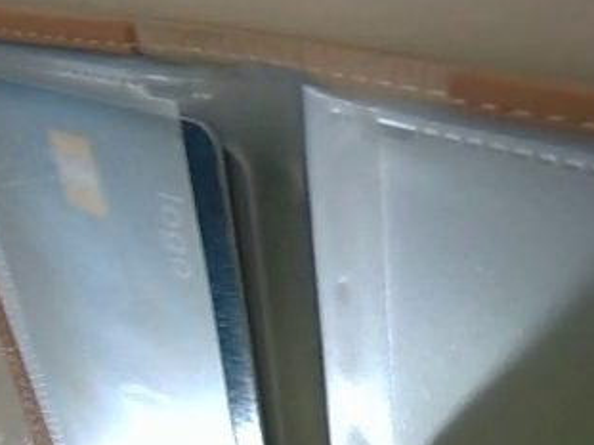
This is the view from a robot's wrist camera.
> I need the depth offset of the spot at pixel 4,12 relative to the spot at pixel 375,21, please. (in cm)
4.0 cm.
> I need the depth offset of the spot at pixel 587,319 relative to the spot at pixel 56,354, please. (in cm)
-6.7 cm.
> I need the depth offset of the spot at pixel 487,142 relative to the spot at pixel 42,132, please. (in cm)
-3.9 cm.
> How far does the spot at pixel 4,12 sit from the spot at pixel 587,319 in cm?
9.2 cm.
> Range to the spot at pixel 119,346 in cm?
11.3 cm.
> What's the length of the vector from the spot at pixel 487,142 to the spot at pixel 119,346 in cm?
7.0 cm.
